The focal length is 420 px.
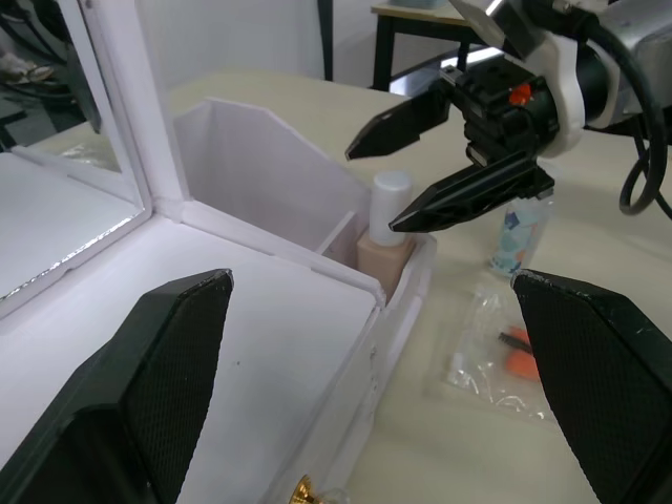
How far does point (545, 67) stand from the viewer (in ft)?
0.665

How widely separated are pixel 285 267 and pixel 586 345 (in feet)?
0.427

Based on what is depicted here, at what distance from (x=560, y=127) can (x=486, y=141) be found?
0.122ft

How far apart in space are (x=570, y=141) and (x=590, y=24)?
5.3 centimetres

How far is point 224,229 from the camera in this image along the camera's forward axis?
199 millimetres

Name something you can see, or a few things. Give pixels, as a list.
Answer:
- small clear bottle (518, 234)

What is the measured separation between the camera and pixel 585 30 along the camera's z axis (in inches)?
7.37

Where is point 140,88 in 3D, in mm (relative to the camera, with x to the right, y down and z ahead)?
(-82, -67, 172)

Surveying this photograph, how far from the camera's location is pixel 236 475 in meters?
0.116

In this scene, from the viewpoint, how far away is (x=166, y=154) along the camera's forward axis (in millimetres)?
189

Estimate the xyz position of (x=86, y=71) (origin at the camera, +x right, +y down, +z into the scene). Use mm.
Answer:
(-103, -73, 170)

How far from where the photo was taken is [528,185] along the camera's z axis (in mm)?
222

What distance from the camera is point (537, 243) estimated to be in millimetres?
332

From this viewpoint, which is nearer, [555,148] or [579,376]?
[579,376]

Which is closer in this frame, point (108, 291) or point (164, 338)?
point (164, 338)

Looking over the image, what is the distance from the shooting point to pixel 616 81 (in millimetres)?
205

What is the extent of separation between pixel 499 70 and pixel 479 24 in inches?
1.45

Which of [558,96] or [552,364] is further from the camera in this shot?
[558,96]
